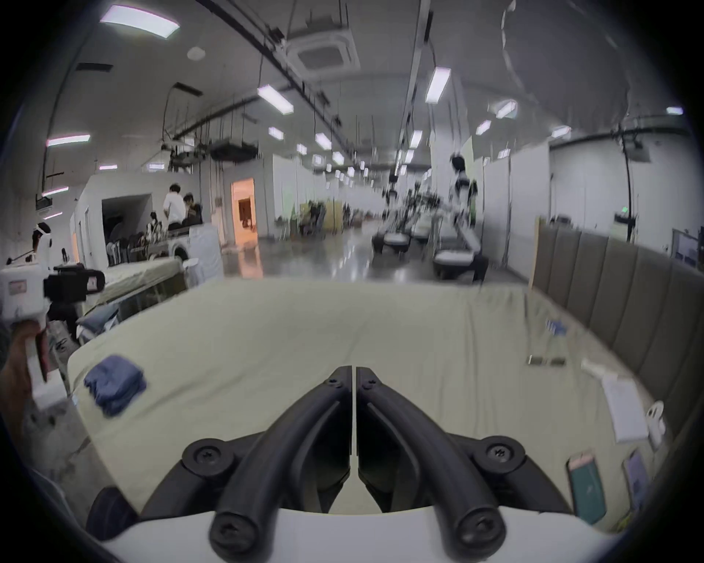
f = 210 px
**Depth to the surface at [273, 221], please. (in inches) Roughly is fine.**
About 271 inches.

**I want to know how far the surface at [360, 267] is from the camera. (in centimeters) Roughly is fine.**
About 325 centimeters.

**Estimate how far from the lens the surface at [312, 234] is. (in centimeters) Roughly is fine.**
About 710 centimeters.

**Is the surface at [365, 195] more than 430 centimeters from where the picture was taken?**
Yes.

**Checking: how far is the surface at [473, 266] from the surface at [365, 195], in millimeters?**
About 6016 millimeters.

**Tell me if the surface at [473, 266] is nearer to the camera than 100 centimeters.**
No.

